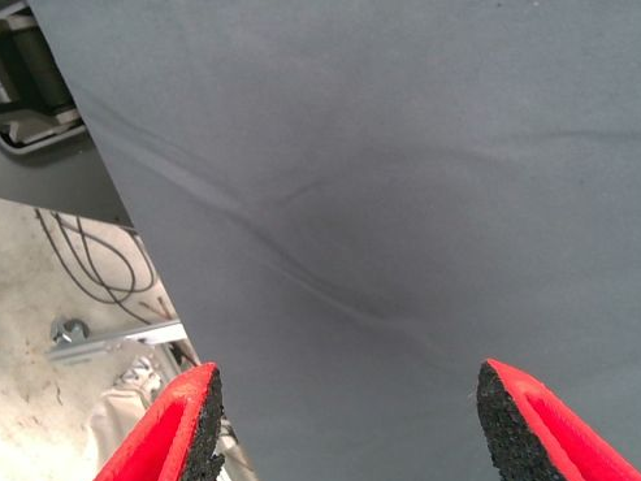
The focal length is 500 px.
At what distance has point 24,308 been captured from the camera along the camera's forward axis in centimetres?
145.9

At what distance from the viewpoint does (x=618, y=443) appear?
0.914 ft

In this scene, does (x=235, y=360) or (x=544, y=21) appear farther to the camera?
(x=235, y=360)

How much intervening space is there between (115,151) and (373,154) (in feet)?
0.410

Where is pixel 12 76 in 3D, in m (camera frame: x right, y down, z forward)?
(-0.449, -0.240, 0.717)

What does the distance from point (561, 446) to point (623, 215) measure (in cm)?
19.3

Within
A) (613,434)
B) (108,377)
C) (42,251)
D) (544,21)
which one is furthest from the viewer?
(108,377)

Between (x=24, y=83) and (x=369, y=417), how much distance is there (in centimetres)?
72.6

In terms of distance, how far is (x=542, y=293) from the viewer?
24.8cm

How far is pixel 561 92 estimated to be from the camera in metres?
0.212

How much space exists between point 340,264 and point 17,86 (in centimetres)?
69.5

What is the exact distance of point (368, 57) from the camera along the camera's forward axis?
0.214 metres

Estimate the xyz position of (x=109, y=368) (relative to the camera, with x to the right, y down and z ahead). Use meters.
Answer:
(-0.651, 0.396, 1.508)

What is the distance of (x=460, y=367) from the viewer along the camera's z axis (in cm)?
27.0

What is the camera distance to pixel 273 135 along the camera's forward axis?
9.11 inches

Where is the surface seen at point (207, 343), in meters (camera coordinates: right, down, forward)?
(-0.065, 0.059, 0.283)

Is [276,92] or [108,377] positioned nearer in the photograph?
[276,92]

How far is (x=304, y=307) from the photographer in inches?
10.46

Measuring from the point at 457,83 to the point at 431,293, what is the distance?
0.101 m

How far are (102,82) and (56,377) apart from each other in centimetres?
160.7

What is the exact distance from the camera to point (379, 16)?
207 millimetres

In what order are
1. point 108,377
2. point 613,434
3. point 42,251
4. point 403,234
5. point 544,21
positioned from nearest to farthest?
point 544,21, point 403,234, point 613,434, point 42,251, point 108,377
